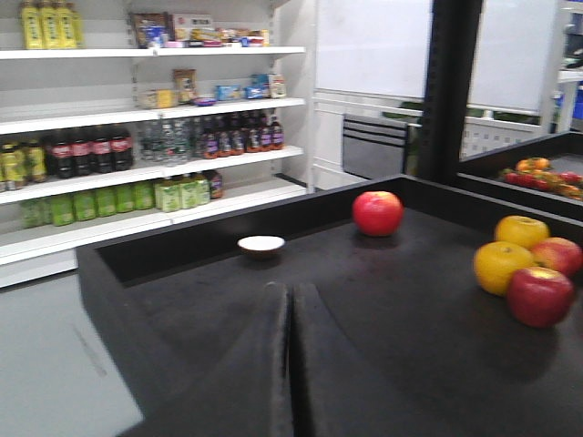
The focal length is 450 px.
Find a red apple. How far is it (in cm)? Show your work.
Location: (541, 293)
Endpoints: (530, 326), (549, 269)
Apparent span = √((549 − 530)² + (326 − 269)²) = 60 px
Real span ≈ 8.1 cm
Distance from the camera = focal length × real span / apparent span = 450 × 8.1 / 60 = 60.8 cm
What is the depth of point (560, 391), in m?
0.50
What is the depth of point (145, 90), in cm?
257.2
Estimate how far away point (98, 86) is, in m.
2.43
